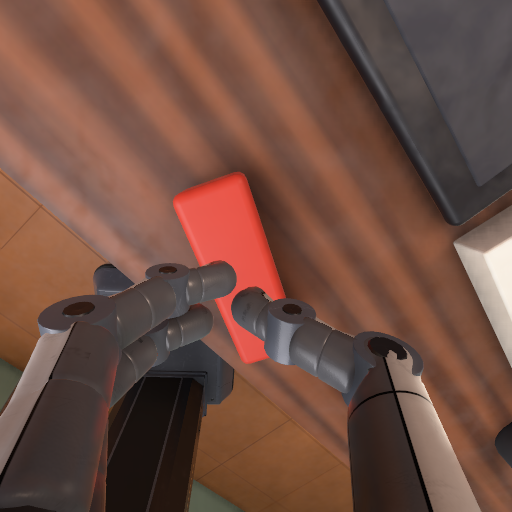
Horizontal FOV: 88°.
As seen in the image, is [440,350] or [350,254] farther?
[440,350]

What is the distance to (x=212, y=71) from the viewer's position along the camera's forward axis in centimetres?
20.9

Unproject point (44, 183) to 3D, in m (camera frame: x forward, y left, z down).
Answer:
(0.230, 0.185, -0.063)

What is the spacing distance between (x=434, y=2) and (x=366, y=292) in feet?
0.779

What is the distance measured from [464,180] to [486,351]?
0.774 ft

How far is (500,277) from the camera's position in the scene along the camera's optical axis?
0.799 ft

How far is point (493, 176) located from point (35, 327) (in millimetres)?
1509

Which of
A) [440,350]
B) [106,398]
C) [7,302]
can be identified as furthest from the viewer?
[7,302]

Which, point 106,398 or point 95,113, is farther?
point 95,113

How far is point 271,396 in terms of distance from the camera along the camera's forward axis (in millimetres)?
331

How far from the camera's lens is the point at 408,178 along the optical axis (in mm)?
247

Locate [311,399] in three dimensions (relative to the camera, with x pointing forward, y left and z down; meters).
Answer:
(0.336, -0.071, 0.183)

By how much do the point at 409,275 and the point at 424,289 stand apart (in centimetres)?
2.7

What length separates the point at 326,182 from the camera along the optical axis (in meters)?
0.244

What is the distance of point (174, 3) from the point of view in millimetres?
193

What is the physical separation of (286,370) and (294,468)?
65.59 inches

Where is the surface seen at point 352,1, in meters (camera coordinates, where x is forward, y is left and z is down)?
(0.177, -0.065, -0.171)

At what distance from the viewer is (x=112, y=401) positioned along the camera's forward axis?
0.272 feet

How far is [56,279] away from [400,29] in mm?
1285

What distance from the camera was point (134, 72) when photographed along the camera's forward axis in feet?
0.677

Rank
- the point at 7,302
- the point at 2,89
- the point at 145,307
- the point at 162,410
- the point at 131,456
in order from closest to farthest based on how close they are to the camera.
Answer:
the point at 145,307 → the point at 2,89 → the point at 131,456 → the point at 162,410 → the point at 7,302

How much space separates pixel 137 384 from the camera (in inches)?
34.42

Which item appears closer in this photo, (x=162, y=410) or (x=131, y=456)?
(x=131, y=456)
